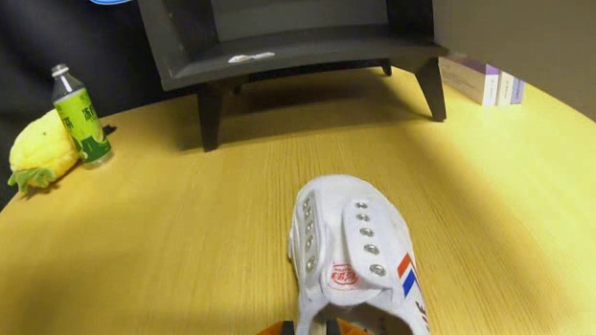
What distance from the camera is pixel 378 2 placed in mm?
556

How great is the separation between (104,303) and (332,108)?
1.475 feet

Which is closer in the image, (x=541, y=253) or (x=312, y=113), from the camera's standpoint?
(x=541, y=253)

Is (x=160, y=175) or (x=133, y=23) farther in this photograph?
(x=133, y=23)

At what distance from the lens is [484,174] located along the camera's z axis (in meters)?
0.32

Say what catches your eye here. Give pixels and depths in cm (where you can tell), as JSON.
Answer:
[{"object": "wooden table", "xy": [146, 258], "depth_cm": 26.8}, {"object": "white shoe", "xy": [356, 262]}, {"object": "green bottle", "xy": [79, 118], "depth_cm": 41.2}, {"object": "yellow pineapple toy", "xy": [41, 148], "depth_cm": 42.5}]

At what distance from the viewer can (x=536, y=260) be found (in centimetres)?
20.6

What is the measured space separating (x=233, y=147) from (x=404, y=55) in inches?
10.58

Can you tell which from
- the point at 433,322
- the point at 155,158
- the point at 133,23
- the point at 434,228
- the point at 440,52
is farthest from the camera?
the point at 133,23

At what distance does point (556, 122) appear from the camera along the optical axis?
0.41m

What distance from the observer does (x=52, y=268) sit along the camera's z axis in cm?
26.4

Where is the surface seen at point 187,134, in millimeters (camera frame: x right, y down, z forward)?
(-185, -66, 502)

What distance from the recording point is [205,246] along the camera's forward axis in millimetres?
277

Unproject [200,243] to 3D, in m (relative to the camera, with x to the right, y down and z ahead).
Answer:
(-0.093, 0.081, 0.280)

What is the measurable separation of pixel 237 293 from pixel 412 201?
0.19 m

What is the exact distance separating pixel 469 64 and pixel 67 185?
72.9cm

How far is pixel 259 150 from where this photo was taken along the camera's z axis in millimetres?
419

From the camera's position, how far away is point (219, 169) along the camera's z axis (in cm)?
38.9
